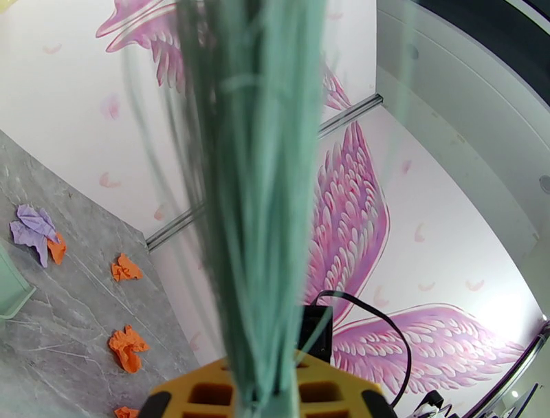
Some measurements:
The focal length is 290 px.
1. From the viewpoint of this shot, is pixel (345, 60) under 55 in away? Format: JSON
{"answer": true}
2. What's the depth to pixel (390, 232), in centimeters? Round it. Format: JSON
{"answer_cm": 78}
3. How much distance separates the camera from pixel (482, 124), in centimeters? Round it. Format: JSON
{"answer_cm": 145}
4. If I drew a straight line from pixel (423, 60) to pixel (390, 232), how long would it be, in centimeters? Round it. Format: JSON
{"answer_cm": 158}
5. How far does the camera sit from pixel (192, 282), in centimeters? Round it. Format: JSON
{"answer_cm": 83}
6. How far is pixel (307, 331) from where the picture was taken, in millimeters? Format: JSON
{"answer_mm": 210}
